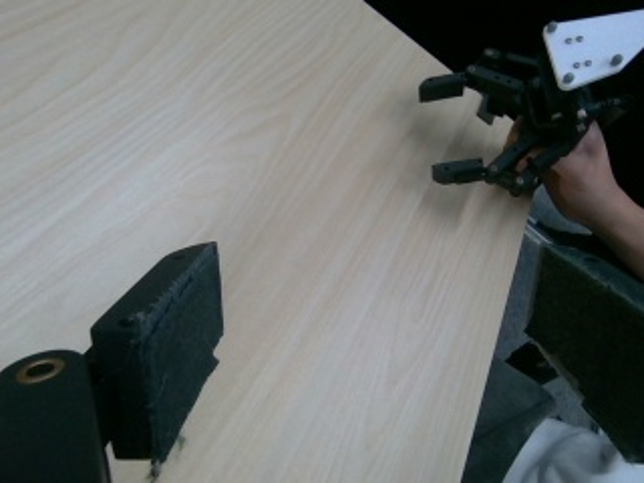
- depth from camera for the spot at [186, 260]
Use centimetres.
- Approximately 8.5 cm
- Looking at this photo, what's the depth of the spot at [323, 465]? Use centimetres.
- Approximately 24.6 cm
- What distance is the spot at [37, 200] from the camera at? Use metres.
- Approximately 0.250 m
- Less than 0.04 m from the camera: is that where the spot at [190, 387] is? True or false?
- False
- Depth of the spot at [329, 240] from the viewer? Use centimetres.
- Approximately 31.7 cm
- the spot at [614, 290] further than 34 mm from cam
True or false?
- True
